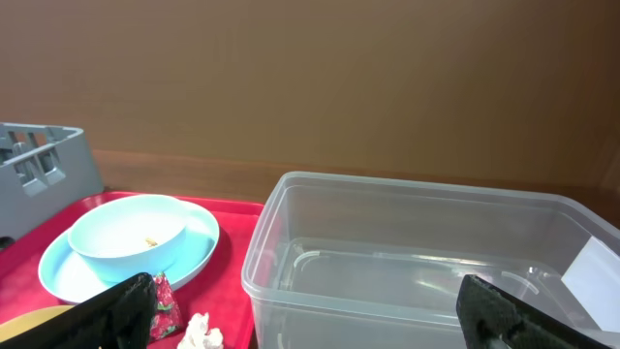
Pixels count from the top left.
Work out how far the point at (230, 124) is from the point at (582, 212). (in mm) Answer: 538 millimeters
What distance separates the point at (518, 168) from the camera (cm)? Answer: 59.4 centimeters
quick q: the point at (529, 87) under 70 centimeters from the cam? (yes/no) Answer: yes
